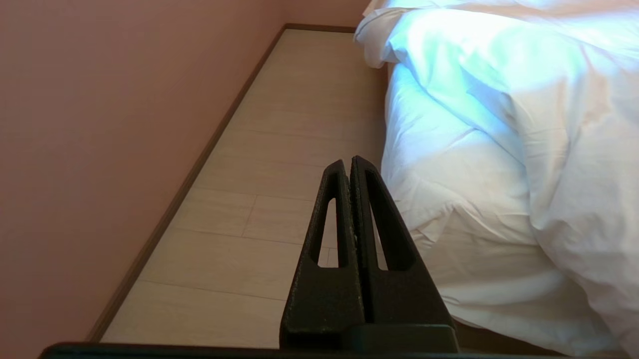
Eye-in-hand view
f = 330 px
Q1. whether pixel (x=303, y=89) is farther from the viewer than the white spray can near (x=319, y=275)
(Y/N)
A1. Not in view.

Q2. So how far away from us is the duvet near (x=549, y=100) in this picture? Give it in cm.
A2. 45.5

